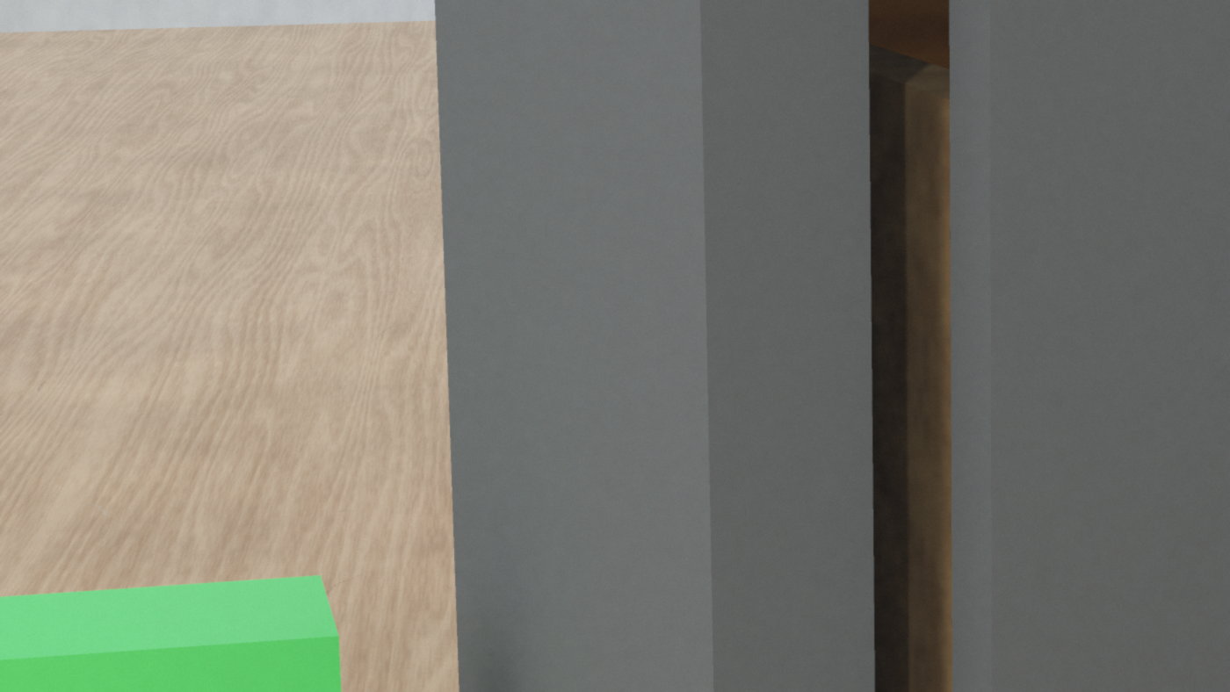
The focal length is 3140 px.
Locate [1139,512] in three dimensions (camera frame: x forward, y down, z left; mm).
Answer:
(284, 15, -47)

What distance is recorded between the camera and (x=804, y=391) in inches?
11.32

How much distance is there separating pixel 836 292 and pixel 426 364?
491mm

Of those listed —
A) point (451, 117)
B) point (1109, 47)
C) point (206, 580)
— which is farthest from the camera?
point (206, 580)

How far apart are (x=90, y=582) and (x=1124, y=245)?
334mm

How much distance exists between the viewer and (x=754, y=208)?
284 mm

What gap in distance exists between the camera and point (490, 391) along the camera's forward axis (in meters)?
0.419

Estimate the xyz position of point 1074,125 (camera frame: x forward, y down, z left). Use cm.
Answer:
(27.6, -1.9, -4.0)

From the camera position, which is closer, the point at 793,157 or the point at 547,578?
the point at 793,157

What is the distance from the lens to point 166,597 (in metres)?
0.412

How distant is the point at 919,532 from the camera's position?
0.311m

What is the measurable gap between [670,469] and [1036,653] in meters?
0.042

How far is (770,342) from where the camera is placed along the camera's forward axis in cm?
28.6

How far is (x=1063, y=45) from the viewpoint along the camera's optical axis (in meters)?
0.274

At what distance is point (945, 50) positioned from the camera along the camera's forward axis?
457 mm

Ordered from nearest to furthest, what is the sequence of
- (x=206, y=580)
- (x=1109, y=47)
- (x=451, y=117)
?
(x=1109, y=47), (x=451, y=117), (x=206, y=580)

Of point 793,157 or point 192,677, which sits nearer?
point 793,157

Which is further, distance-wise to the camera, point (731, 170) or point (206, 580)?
point (206, 580)

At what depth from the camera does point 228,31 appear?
1710 millimetres

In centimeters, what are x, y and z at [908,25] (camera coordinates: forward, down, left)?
(45.5, -4.7, -4.3)

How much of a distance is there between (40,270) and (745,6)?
0.673 m

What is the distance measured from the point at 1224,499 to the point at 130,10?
4.188 meters

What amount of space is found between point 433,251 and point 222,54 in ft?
2.174
